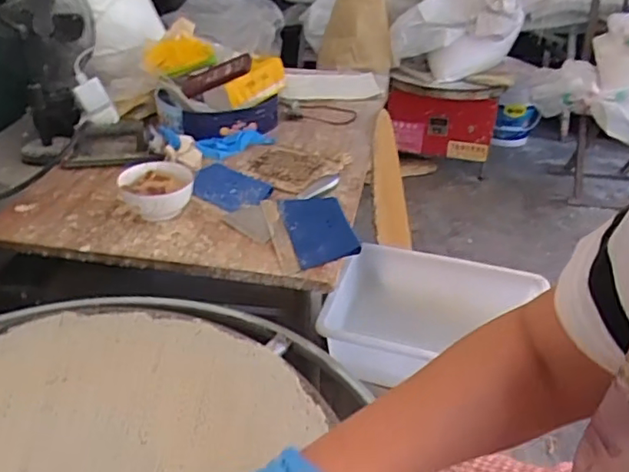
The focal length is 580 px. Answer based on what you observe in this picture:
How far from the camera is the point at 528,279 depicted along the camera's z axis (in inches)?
40.24

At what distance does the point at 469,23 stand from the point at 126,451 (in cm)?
169.0

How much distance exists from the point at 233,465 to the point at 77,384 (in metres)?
0.199

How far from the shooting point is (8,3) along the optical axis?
110.8 cm

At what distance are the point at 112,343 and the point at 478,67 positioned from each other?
1.641m

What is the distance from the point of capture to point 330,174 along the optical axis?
106.1cm

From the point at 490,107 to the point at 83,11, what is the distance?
4.529ft

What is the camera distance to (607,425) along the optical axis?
312 millimetres

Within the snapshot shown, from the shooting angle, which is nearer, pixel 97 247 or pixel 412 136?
pixel 97 247

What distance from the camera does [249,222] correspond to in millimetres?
919

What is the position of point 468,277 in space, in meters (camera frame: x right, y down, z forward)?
(0.274, 0.073, 1.035)

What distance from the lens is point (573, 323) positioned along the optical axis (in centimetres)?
34.7

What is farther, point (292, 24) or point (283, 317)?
point (292, 24)

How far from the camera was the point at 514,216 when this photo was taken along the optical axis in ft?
6.525

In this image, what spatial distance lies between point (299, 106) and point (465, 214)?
886 millimetres

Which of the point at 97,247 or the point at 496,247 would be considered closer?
the point at 97,247

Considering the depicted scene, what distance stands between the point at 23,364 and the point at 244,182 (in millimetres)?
486

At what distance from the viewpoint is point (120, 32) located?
141.0 centimetres

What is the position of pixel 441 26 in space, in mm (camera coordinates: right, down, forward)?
(410, -673, 1872)

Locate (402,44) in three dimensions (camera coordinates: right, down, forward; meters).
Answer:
(0.292, -0.632, 1.928)

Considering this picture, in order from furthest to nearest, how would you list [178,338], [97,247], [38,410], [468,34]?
[468,34] > [97,247] > [178,338] > [38,410]

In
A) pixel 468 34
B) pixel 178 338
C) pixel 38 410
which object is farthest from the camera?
pixel 468 34

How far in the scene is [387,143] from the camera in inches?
69.10
